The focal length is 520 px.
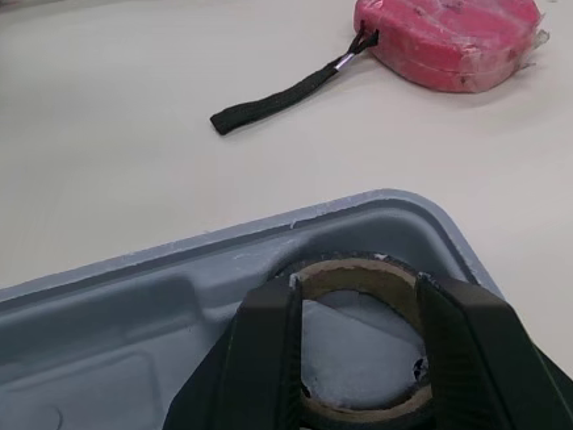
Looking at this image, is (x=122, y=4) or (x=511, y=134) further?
(x=122, y=4)

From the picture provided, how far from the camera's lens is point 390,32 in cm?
18.6

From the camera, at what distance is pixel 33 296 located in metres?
0.112

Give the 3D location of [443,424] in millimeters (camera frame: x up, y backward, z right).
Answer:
(-34, -80, 26)

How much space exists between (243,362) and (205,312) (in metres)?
0.051

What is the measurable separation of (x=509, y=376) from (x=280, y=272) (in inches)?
2.57

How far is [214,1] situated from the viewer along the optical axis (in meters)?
0.235

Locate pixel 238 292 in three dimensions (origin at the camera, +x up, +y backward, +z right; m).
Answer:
(-0.018, -0.118, -0.011)

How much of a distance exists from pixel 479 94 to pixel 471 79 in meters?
0.011

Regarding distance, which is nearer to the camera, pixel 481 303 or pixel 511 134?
pixel 481 303

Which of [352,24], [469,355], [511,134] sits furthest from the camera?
[352,24]

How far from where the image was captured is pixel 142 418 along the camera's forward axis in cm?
10.8

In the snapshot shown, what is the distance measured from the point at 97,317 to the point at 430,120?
12.7cm

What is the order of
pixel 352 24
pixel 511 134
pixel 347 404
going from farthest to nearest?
pixel 352 24 → pixel 511 134 → pixel 347 404

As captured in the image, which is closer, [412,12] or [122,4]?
[412,12]

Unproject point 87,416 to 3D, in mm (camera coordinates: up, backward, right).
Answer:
(-43, -109, -42)

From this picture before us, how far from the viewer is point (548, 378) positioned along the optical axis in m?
0.062

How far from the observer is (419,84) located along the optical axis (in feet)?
0.635

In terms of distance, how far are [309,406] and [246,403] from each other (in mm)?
37

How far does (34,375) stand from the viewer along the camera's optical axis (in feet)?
0.379

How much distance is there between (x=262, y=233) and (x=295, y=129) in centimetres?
6.8

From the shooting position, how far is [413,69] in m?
0.187

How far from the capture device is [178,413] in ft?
0.216
